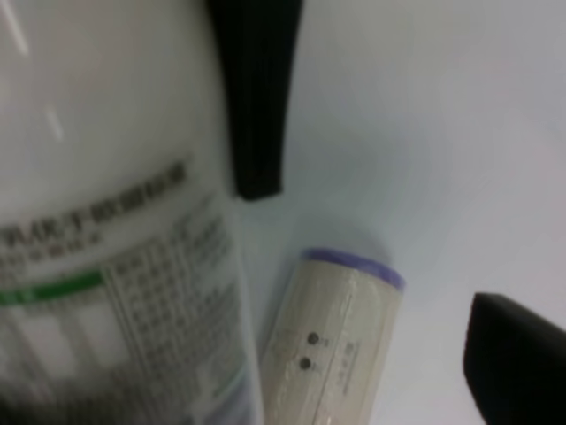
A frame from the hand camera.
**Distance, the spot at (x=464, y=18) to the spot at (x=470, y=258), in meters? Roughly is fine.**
0.18m

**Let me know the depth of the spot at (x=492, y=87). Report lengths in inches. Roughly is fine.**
15in

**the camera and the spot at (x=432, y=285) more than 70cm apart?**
nope

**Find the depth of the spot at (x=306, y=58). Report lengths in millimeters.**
386mm

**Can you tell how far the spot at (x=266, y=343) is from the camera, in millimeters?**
329mm

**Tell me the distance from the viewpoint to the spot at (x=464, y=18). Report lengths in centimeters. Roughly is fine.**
40cm

